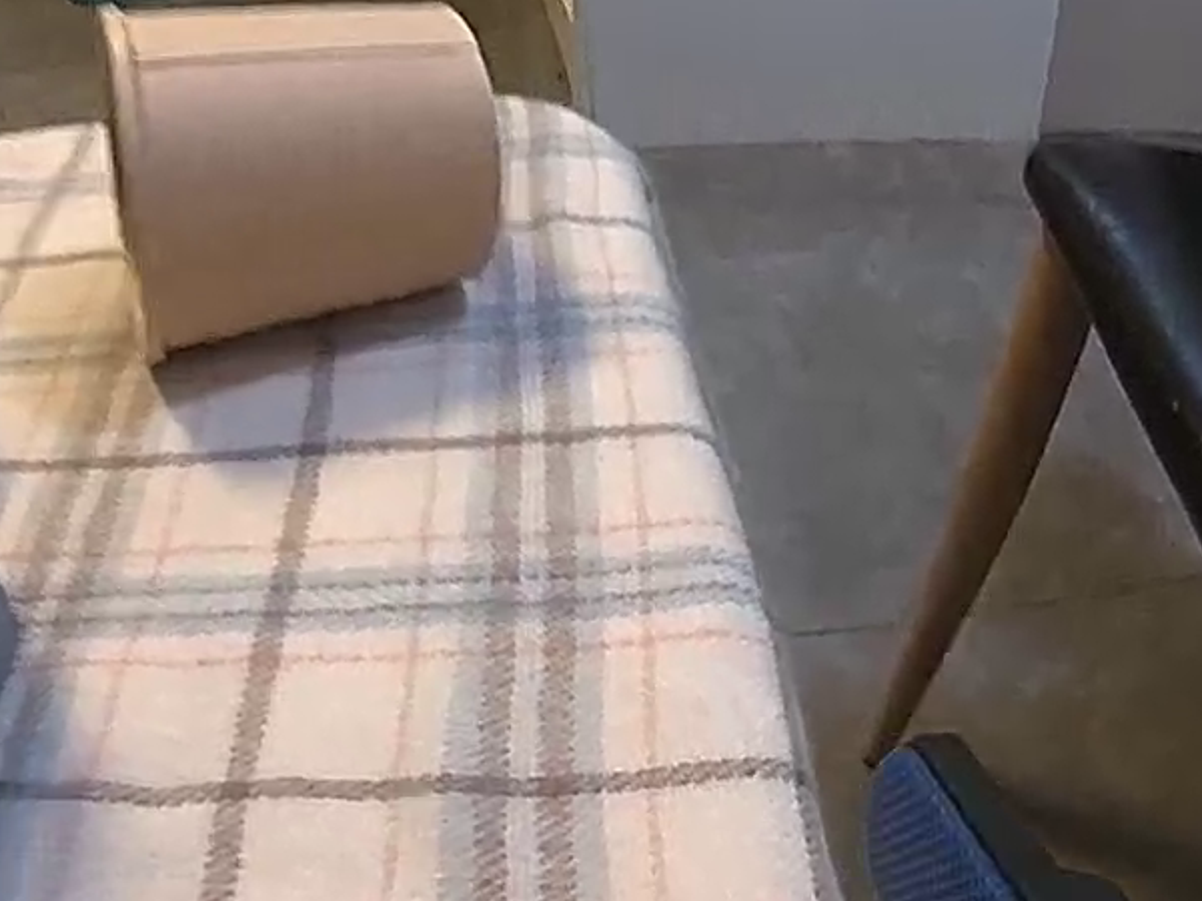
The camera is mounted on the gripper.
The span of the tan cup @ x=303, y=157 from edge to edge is 0.088 m.
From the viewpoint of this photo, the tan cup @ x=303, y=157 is 0.272 m away.
